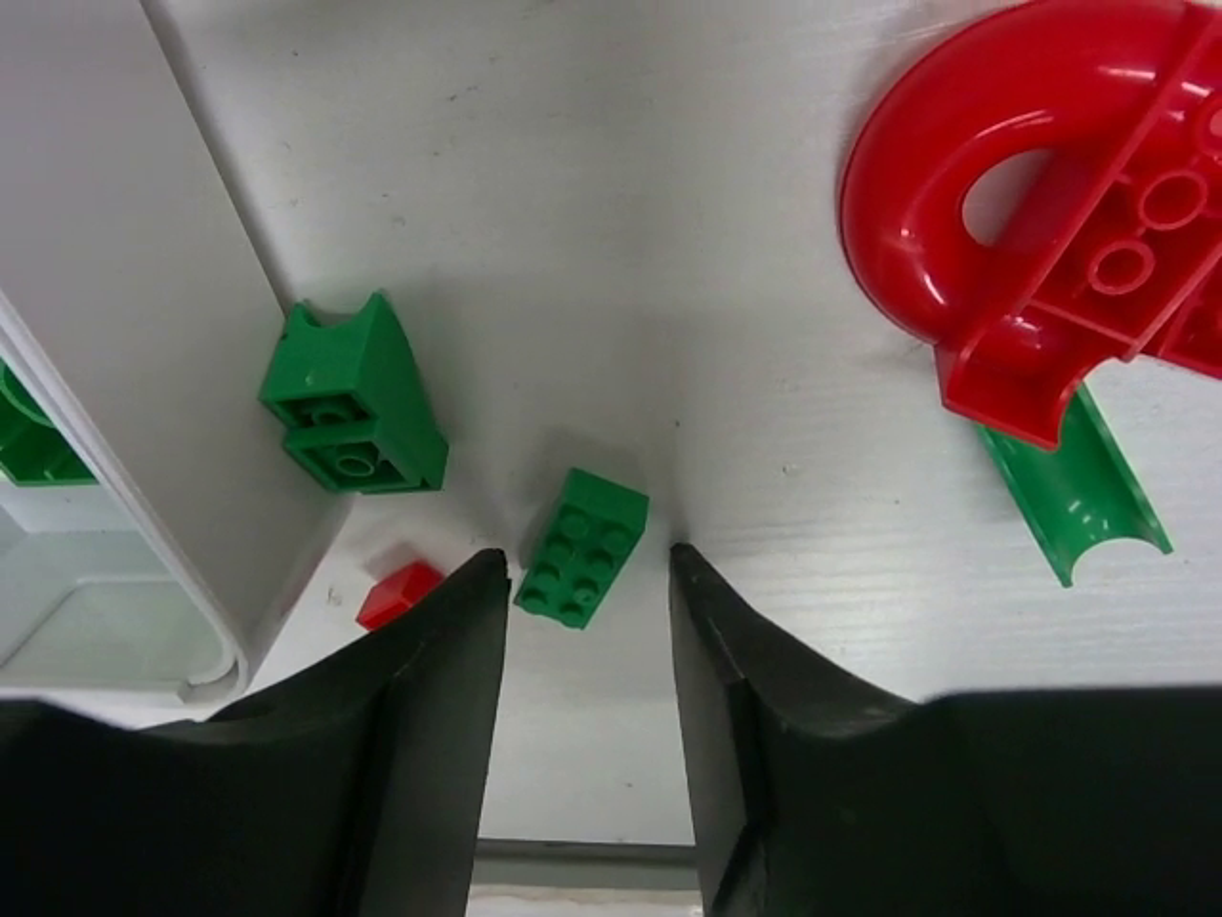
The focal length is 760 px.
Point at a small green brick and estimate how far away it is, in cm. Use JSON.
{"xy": [583, 547], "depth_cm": 13.9}
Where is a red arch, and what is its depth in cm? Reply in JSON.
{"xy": [1041, 213], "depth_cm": 9.0}
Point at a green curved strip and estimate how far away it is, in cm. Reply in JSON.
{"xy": [1074, 490], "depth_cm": 11.3}
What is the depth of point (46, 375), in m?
0.082
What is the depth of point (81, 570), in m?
0.149
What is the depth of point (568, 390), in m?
0.129
